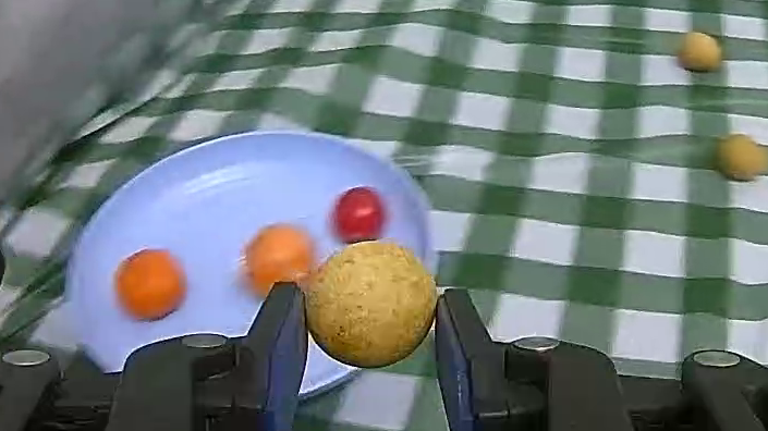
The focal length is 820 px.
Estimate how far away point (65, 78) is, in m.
0.534
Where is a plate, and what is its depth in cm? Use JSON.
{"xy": [173, 198], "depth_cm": 48.2}
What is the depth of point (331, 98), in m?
0.552
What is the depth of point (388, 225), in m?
0.447
